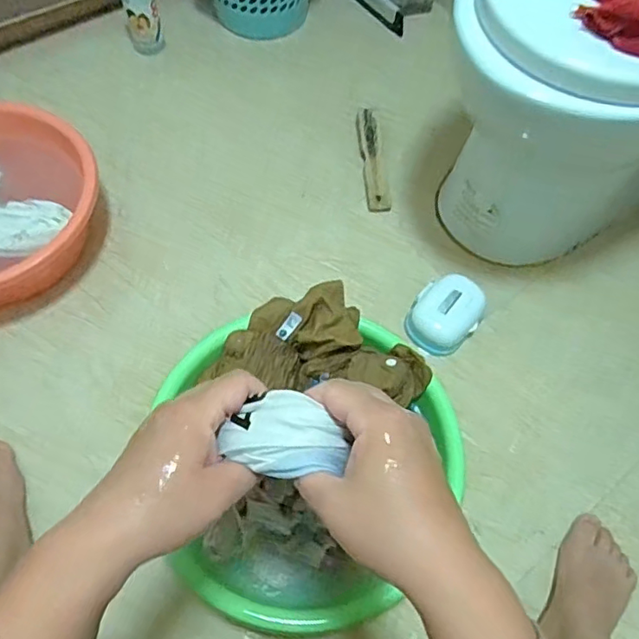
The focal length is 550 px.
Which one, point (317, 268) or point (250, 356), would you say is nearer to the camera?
point (250, 356)

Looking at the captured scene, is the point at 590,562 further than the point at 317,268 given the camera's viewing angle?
No

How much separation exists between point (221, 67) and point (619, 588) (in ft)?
3.571

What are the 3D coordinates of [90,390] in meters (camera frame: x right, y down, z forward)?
(-0.325, 0.100, 0.781)

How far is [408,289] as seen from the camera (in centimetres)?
88.5

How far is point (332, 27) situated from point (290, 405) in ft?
3.452

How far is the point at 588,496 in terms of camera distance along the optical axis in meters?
0.758

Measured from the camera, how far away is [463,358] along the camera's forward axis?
33.26 inches

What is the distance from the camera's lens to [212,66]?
1093 mm

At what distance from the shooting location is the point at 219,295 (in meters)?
0.873

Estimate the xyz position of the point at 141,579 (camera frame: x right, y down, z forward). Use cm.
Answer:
(-22.6, 33.1, 69.9)

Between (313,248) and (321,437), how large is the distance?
630mm

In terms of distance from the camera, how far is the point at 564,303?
87.1cm

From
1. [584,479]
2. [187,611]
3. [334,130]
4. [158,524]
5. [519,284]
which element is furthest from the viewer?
[334,130]

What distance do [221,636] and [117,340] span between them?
0.424m

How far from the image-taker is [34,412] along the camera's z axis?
759 millimetres

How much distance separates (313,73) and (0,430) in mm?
861

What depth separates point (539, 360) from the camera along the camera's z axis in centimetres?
82.9

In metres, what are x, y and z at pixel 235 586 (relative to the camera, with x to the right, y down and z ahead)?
(-0.091, 0.290, 0.596)

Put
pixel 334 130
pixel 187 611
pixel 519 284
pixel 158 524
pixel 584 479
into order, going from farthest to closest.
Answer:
1. pixel 334 130
2. pixel 519 284
3. pixel 584 479
4. pixel 187 611
5. pixel 158 524

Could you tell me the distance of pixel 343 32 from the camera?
1.144 meters

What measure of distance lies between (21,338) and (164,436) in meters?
0.612

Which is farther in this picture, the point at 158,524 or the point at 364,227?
the point at 364,227
